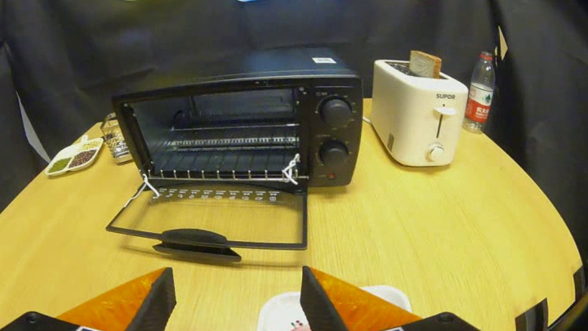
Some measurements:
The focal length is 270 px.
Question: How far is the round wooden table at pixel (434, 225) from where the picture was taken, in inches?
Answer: Roughly 12.9 in.

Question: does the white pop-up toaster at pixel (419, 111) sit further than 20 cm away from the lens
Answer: Yes.

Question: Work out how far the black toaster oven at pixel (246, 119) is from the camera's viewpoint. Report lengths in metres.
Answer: Roughly 0.510 m.

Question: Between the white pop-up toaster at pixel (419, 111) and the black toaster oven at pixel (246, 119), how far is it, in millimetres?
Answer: Roughly 318 mm.

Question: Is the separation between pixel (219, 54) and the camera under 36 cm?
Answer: No.

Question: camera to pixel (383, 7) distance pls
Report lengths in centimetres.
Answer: Roughly 63.0 cm.

